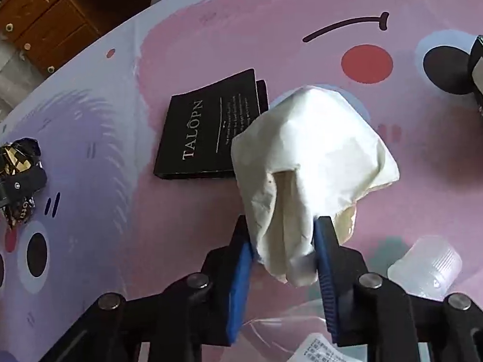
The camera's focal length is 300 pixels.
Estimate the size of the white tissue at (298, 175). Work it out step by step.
Physical size: about 6.6 cm
Edge pixels: (252, 122), (351, 235)
Size in pixels = sqrt((351 - 252)^2 + (235 - 122)^2) = 150 px
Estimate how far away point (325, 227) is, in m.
0.11
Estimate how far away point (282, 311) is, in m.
0.13
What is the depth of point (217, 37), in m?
0.22
